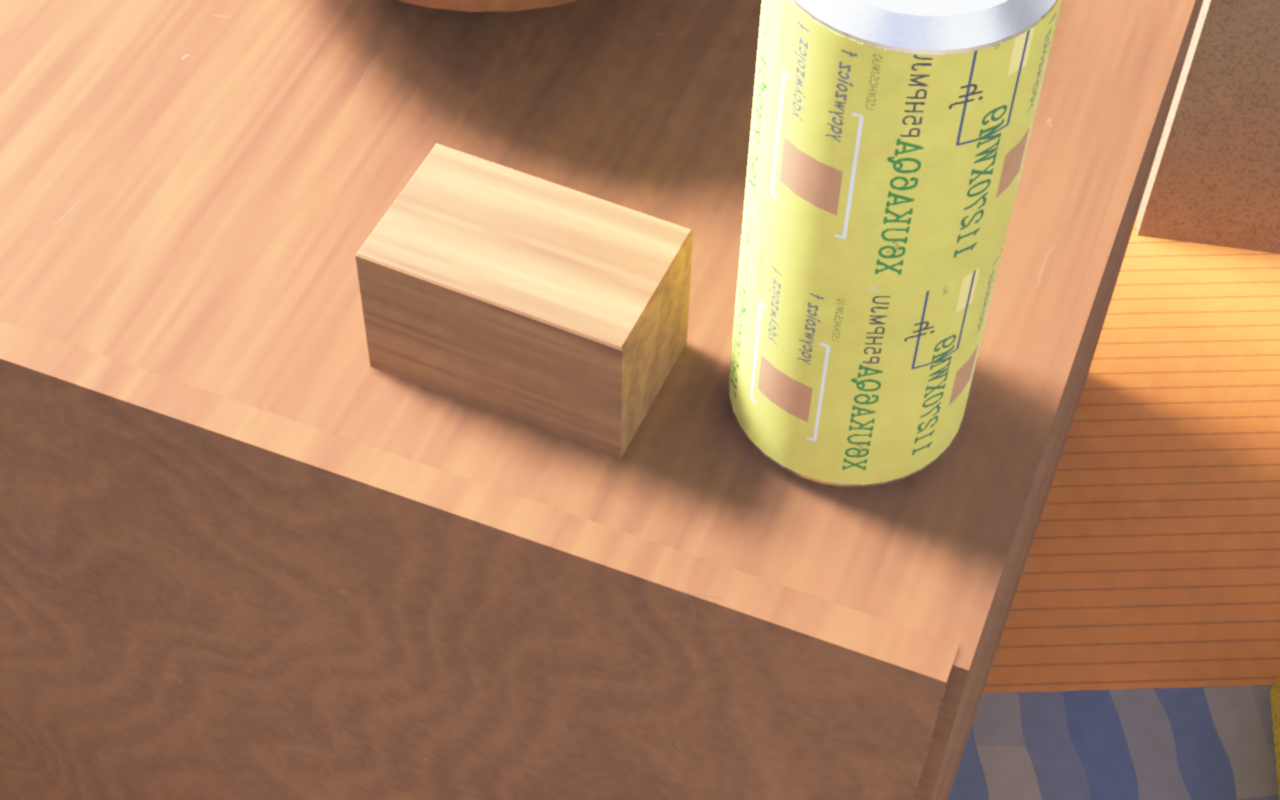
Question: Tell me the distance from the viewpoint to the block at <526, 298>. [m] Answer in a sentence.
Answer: In this image, the depth of the block at <526, 298> is roughly 0.424 m.

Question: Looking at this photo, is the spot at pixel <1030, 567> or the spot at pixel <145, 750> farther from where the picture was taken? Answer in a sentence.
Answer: Between the spot at pixel <145, 750> and the spot at pixel <1030, 567>, the one that lies farther from the camera is the spot at pixel <1030, 567>.

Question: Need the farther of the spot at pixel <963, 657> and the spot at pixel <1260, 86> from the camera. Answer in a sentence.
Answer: For the spot at pixel <963, 657> versus the spot at pixel <1260, 86>, the deeper object is the spot at pixel <1260, 86>.

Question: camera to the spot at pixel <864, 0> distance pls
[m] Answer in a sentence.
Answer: The spot at pixel <864, 0> lies at roughly 0.341 m from the camera.

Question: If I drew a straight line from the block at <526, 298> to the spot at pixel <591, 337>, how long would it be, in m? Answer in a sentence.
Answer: From the block at <526, 298> to the spot at pixel <591, 337> it is 0.017 m.

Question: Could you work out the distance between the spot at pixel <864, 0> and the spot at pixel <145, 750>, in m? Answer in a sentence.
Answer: The segment joining the spot at pixel <864, 0> and the spot at pixel <145, 750> has a length of 0.367 m.

